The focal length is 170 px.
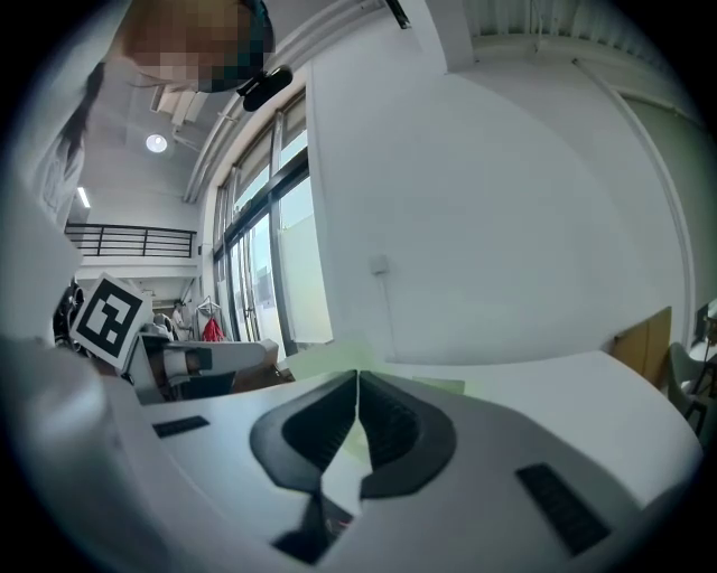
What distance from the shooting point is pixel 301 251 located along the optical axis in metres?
1.630

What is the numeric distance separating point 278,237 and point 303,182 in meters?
0.692

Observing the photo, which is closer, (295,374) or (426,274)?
(295,374)

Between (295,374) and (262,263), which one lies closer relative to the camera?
(295,374)

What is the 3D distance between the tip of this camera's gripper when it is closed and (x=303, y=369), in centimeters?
34.3

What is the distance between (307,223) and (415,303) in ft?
4.455

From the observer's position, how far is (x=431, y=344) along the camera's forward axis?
71.3 cm

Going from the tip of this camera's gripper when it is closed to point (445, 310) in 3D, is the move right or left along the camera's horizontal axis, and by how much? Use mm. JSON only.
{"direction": "right", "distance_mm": 362}

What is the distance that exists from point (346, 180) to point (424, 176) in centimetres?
47.3

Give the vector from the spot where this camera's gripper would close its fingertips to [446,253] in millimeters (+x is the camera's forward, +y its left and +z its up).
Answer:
(574, -366, 189)

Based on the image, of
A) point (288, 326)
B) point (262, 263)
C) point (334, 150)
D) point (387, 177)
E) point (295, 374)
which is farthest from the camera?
point (262, 263)

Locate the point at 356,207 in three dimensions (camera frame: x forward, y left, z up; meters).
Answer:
(0.907, 0.039, 0.440)

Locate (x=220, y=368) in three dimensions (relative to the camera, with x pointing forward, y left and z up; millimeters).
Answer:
(123, 138, -81)

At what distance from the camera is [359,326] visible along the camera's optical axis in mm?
909

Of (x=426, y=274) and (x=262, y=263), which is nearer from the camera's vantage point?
(x=426, y=274)

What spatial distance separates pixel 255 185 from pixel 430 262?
308.2cm

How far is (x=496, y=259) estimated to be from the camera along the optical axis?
574 mm

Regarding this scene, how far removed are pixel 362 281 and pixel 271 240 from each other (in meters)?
1.461

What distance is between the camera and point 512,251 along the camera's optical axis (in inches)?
21.21

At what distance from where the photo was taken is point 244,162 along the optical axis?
278.0cm

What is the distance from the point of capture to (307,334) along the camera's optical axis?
5.315ft

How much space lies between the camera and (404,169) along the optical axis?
0.756 metres

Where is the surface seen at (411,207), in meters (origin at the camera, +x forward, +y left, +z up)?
(0.751, -0.231, 0.372)

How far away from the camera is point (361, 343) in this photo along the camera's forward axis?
563mm

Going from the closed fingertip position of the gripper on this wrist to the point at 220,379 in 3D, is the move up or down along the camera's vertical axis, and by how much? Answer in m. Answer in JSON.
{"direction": "down", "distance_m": 0.044}

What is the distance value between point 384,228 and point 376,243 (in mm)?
84

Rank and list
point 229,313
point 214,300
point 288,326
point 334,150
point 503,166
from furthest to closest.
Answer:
point 214,300
point 229,313
point 288,326
point 334,150
point 503,166
